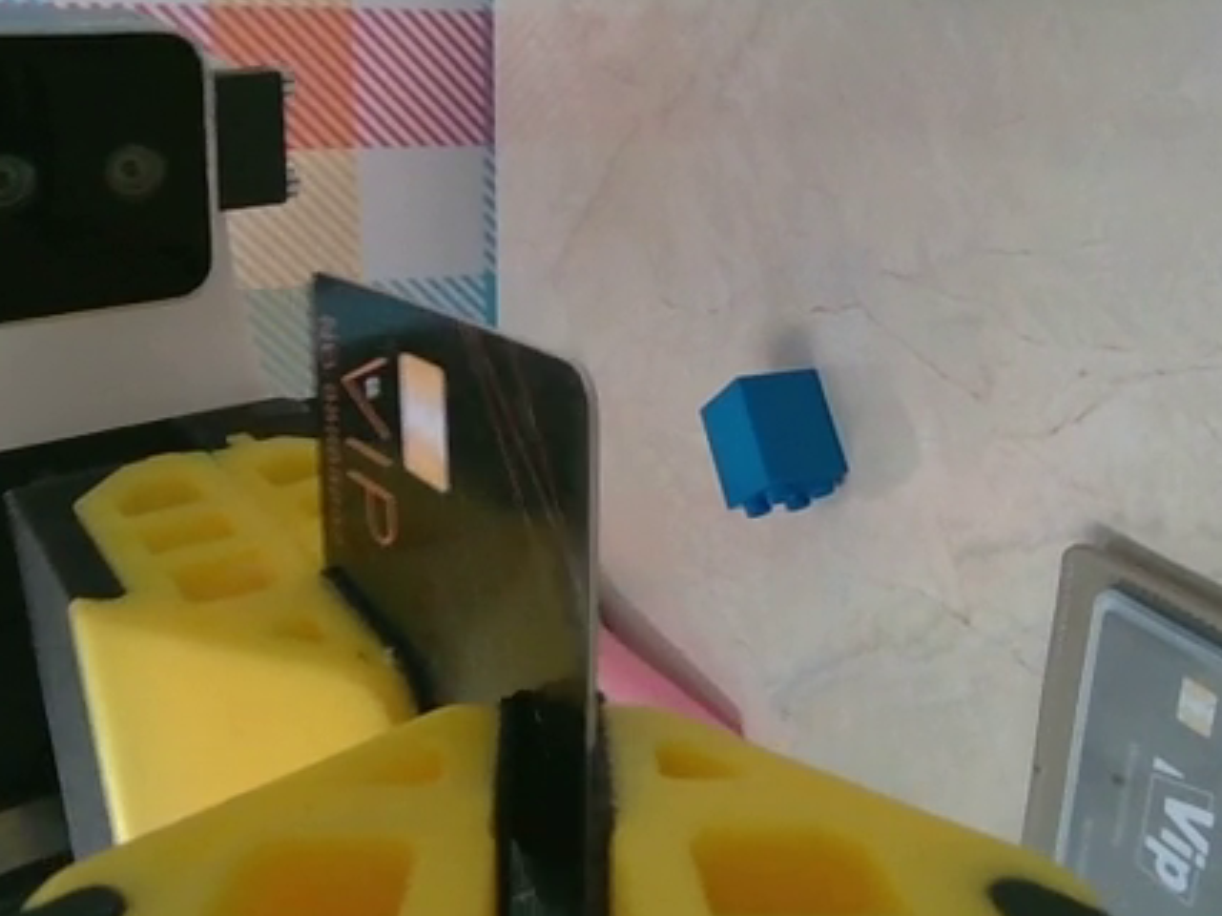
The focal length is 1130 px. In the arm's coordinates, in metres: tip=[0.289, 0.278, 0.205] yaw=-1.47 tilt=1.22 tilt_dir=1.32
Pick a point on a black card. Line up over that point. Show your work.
Black card: pixel (462, 508)
Spot straight below the gripper: right of the image
Gap right in the image ≈ -0.006 m
Gap up in the image ≈ 0.021 m
Image right, in the arm's axes = (cos(yaw), sin(yaw)) = (cos(-1.47), sin(-1.47)) = (0.101, -0.995)
Image up, in the arm's axes = (-sin(yaw), cos(yaw)) = (0.995, 0.101)
Move = gap right · image right + gap up · image up = -0.006 · (0.101, -0.995) + 0.021 · (0.995, 0.101) = (0.020, 0.008) m
Target = tip + move = (0.289, 0.278) + (0.020, 0.008) = (0.309, 0.286) m
Length of the move = √(0.020² + 0.008²) = 0.022 m
Lined up to begin with (within 0.02 m)? 0.022 ≥ 0.02, so no
